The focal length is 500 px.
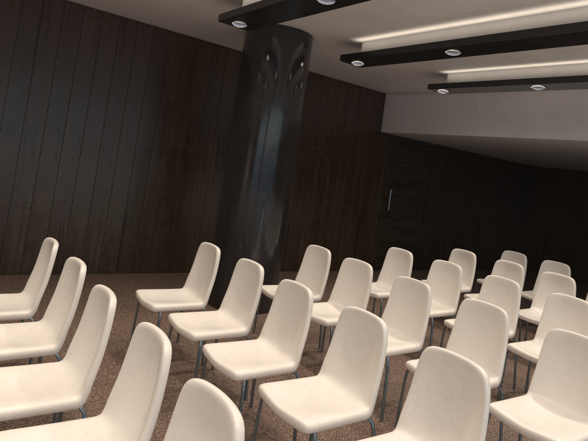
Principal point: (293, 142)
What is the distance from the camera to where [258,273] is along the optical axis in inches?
142

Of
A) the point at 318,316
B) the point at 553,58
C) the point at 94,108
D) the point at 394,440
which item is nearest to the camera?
the point at 394,440

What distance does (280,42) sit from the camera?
5.51 metres

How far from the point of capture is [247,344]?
3219 millimetres

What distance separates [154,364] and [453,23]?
3880 millimetres

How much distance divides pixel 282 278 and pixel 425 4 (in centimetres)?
459

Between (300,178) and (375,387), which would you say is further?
(300,178)

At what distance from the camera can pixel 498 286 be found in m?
4.68

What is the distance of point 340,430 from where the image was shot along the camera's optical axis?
10.6 ft

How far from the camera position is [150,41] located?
639cm

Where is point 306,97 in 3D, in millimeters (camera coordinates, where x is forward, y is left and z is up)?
(7915, -194, 706)

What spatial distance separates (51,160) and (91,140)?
486 millimetres

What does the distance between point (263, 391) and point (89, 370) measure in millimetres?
866

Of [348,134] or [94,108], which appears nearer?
[94,108]

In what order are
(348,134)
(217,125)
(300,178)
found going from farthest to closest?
(348,134) → (300,178) → (217,125)

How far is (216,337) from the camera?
3.34 meters

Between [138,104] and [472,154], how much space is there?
7.19 meters

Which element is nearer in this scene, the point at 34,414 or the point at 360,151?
the point at 34,414

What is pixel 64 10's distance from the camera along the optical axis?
5.77 meters

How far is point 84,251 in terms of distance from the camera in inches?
238

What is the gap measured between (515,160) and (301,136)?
18.8 ft

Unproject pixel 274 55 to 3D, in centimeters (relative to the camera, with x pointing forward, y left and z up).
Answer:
(550, 21, 95)

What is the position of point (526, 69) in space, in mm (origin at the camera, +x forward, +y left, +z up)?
(5823, -2688, 845)
